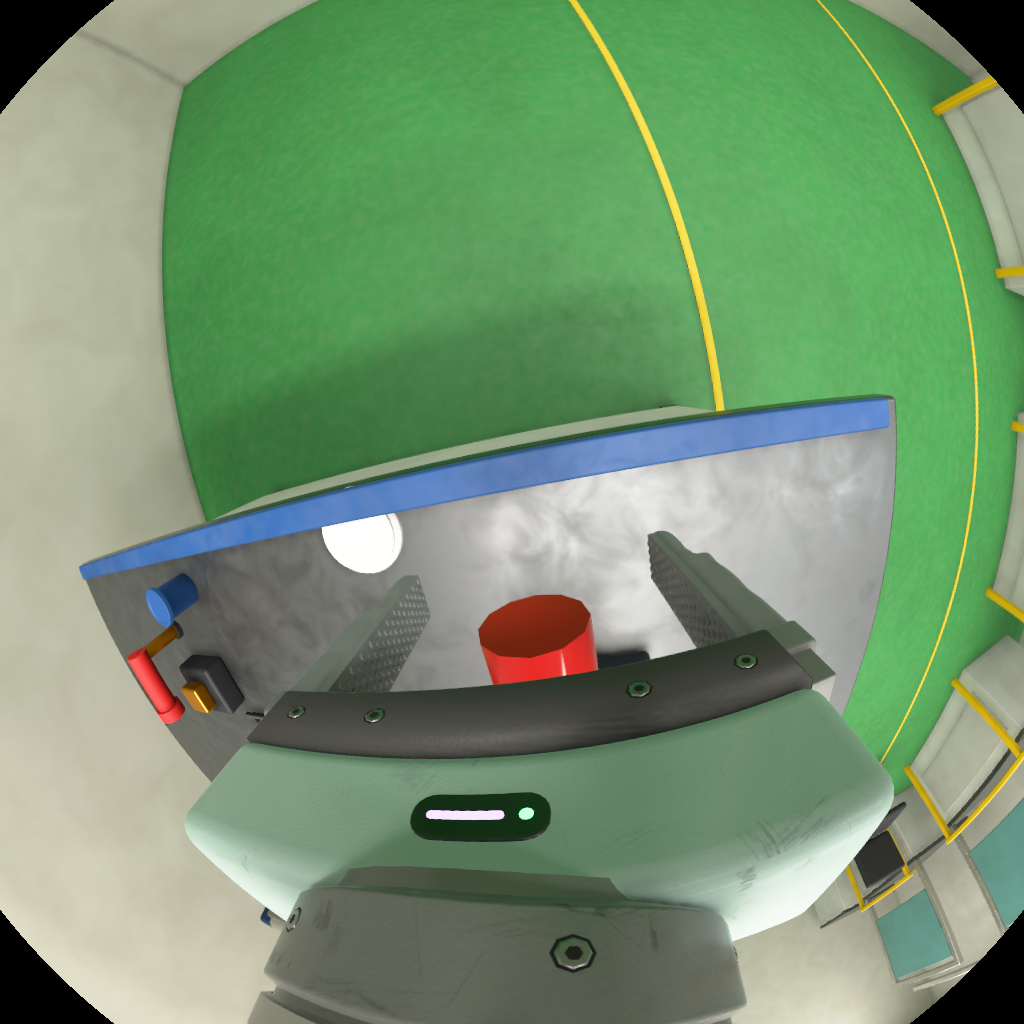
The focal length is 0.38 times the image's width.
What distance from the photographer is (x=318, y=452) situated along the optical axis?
4.200 ft

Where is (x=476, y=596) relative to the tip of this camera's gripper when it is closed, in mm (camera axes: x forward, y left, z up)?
(235, 49, -60)

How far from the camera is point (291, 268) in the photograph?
1.08 metres

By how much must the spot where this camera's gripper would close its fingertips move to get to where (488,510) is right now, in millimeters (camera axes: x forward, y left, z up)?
(205, 34, 33)

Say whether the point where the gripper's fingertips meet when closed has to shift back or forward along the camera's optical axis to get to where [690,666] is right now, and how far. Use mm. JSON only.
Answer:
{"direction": "back", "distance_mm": 120}

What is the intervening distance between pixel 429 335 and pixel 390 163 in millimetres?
713

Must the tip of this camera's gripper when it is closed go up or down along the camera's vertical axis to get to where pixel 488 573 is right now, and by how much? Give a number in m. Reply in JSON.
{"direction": "down", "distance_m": 0.033}

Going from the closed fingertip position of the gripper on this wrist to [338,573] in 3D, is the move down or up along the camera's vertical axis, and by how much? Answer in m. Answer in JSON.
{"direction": "down", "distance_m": 0.041}

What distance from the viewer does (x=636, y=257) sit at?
995mm

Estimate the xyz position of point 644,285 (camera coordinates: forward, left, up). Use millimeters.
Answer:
(1021, -410, 700)

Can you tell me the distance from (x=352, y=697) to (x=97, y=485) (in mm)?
1698

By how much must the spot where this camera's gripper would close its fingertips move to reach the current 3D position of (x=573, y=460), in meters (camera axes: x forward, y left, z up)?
(0.164, -0.045, 0.078)

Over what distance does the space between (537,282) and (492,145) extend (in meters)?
0.57

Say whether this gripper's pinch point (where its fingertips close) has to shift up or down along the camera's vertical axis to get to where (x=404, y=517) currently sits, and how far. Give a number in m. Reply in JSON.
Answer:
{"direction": "up", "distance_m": 0.026}

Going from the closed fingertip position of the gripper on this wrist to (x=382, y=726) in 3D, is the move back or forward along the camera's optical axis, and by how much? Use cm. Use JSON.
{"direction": "back", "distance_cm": 11.9}

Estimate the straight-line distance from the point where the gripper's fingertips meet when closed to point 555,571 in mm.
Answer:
223

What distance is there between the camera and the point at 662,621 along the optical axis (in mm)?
408

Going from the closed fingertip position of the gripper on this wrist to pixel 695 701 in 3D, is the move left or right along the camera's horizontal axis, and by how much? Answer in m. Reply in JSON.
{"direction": "right", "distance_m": 0.019}

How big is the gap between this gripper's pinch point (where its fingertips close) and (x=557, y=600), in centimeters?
1.6

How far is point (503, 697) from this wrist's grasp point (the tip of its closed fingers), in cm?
11.6
